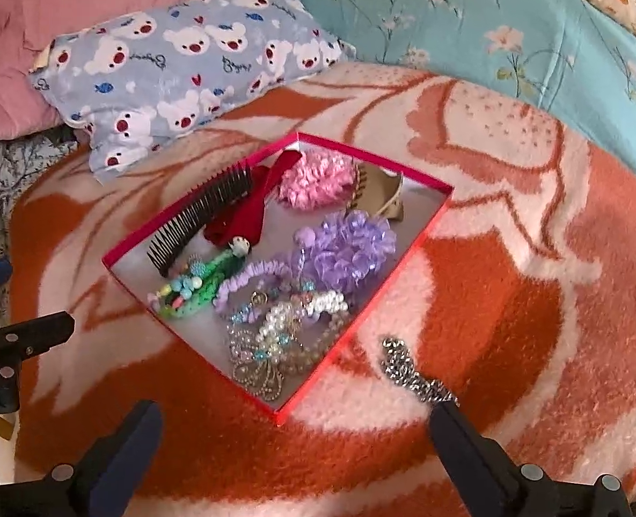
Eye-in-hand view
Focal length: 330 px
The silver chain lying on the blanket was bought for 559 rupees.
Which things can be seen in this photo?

There is a shallow box of hair accessories and beaded jewellery, a silver chain, a pillow with a bear print, a patterned blanket, a light blue floral fabric, some pink fabric and the dark jaws of a gripper.

Let me know the depth of the black comb headband at x=201, y=219. Round it.

The camera is separated from the black comb headband at x=201, y=219 by 12 inches.

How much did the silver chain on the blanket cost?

The silver chain cost 559 rupees.

what depth is the spot at pixel x=342, y=152 at
Round it.

From the lens, the spot at pixel x=342, y=152 is about 15 inches away.

Which is farther from the spot the photo was taken from, the spot at pixel x=492, y=178 or the spot at pixel x=234, y=175?

Of the spot at pixel x=492, y=178 and the spot at pixel x=234, y=175, the camera is farther from the spot at pixel x=492, y=178.

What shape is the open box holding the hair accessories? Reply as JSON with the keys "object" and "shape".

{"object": "open box", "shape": "rectangular"}

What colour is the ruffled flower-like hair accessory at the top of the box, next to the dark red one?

The ruffled hair accessory at the top of the box is pink.

Distance between the black comb headband at x=201, y=219 and the spot at pixel x=552, y=274 please
Round it.

The Euclidean distance from the black comb headband at x=201, y=219 to the spot at pixel x=552, y=274 measures 15 inches.

